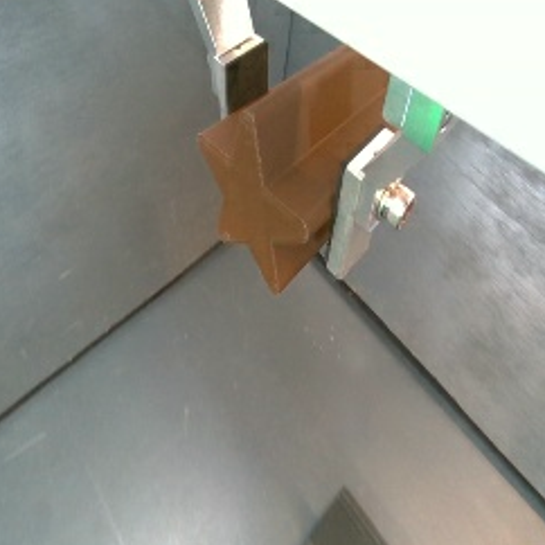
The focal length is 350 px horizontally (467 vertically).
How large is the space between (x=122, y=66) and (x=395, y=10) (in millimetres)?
292

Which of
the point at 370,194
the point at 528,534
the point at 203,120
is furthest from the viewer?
the point at 203,120

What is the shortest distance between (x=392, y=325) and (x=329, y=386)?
0.073 m

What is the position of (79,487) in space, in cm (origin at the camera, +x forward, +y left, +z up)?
(26.1, 14.5, -12.1)

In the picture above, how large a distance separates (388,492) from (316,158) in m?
0.231

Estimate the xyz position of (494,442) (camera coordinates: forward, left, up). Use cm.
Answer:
(28.6, -18.0, -10.4)

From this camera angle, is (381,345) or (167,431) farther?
(381,345)

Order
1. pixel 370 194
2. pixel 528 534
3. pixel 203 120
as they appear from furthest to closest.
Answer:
pixel 203 120, pixel 528 534, pixel 370 194

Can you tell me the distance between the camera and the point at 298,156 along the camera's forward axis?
0.122 meters

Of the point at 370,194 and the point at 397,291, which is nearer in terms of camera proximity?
the point at 370,194

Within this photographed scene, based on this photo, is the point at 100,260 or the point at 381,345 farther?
the point at 381,345

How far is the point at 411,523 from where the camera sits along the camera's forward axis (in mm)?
266

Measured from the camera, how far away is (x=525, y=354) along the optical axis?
0.915 feet

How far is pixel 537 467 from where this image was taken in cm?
27.3

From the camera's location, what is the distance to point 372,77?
0.144 m

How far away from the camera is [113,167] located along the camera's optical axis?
0.303m

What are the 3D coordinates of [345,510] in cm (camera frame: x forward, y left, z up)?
(23.7, -4.9, -12.0)

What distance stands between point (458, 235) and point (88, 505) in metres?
0.336

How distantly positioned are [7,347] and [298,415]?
0.236 m

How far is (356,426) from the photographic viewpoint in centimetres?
29.7

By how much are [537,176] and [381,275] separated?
0.134 m

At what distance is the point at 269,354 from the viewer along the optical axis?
320 mm

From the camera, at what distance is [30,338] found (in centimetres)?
28.0
